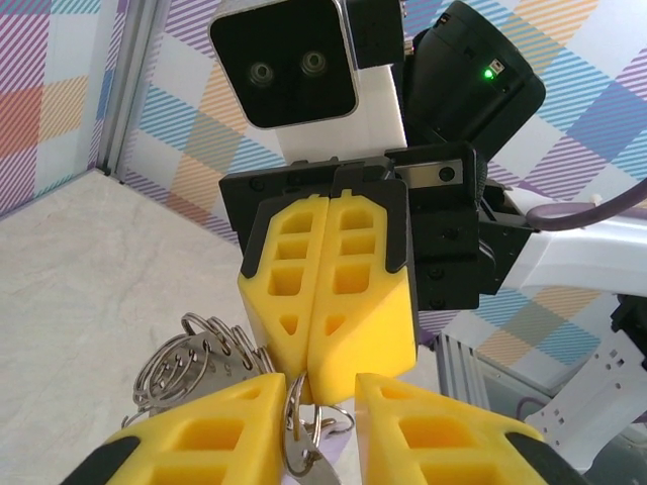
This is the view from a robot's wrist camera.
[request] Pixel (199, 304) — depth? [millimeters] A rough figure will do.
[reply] Approx. 578 mm
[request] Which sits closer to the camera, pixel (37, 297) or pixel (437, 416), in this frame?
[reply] Pixel (437, 416)
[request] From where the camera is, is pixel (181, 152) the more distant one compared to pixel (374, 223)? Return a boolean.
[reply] True
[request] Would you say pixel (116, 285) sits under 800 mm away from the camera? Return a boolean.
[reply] True
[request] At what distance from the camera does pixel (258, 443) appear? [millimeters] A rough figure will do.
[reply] Approx. 62 mm
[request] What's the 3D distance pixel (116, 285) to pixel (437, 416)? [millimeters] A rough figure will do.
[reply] Approx. 549 mm
